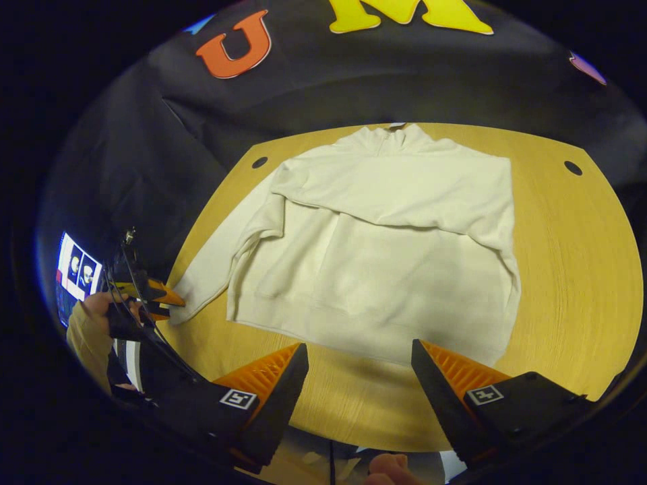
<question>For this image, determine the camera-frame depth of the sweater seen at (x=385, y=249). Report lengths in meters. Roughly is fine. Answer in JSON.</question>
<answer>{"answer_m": 0.30}</answer>
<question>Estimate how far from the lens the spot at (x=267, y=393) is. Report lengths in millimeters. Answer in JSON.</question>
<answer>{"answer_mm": 79}</answer>
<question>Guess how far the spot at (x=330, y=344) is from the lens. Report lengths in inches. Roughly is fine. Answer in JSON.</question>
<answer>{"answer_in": 10}</answer>
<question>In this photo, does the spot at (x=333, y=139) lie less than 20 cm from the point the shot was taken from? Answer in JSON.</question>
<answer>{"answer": false}</answer>
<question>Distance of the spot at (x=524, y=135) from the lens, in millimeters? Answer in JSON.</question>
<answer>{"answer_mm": 315}</answer>
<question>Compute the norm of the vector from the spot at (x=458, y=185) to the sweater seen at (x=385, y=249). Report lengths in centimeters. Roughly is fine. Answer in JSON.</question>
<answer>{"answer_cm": 18}</answer>
